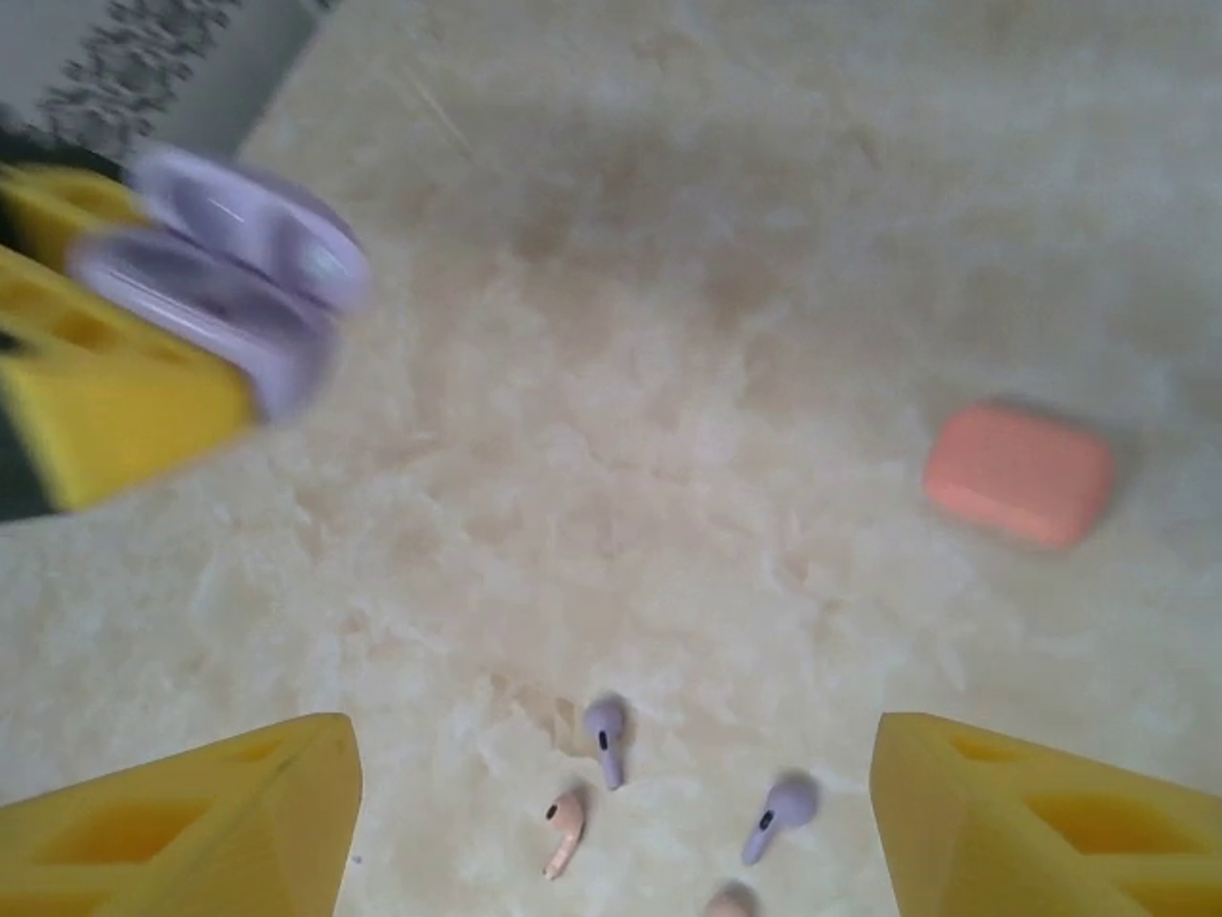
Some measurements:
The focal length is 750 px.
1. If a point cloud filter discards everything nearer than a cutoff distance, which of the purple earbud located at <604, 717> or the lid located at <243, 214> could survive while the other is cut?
The purple earbud
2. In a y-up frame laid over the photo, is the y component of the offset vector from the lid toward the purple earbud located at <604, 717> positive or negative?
Negative
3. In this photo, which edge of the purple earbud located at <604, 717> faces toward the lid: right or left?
Left
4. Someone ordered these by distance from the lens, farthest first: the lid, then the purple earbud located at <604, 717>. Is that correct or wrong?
Wrong
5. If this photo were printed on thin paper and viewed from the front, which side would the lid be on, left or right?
Left
